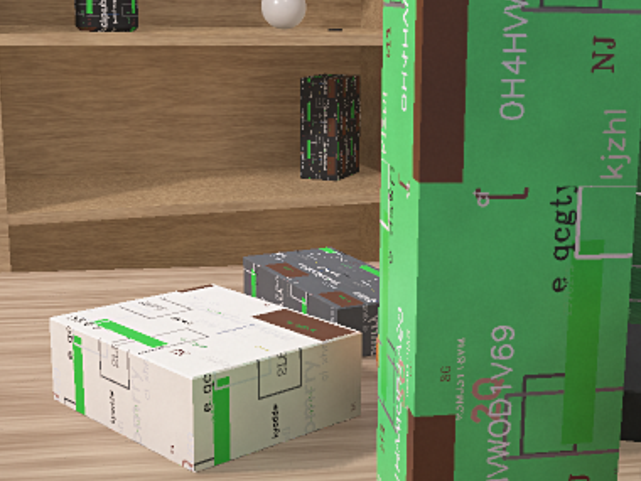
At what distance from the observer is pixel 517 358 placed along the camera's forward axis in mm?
353

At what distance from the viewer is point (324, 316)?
1.986 feet

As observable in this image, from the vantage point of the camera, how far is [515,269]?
0.35m

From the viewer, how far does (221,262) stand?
1.84 metres
